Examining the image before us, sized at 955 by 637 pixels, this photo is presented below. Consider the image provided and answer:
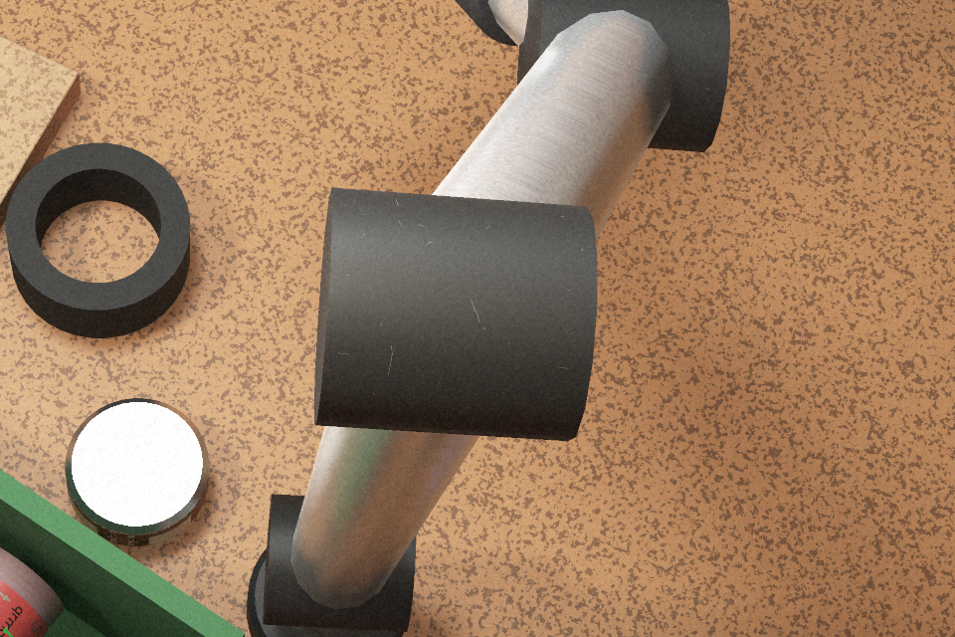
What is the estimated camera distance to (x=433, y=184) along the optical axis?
1.455 m

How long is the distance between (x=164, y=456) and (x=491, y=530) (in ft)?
0.676

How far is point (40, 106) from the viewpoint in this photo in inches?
55.36

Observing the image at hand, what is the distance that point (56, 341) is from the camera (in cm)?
138.4

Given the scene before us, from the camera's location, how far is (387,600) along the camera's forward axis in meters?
1.213

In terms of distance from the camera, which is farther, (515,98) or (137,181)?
(137,181)

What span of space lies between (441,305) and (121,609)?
62.2cm

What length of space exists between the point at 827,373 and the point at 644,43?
22.87 inches

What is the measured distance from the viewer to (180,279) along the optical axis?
1385 mm

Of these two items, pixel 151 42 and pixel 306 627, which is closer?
pixel 306 627

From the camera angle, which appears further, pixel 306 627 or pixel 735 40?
pixel 735 40

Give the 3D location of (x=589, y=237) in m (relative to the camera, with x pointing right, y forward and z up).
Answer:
(0.034, 0.671, 0.024)

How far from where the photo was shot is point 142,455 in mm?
1328

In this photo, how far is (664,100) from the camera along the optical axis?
0.900 metres

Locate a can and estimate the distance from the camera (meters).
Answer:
[137,472], 1.324 meters

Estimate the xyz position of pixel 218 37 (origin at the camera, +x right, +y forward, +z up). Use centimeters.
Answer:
(-17.1, 147.4, 18.5)

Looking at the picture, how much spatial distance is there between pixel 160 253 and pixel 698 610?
1.299 feet

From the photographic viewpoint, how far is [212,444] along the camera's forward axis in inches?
54.04
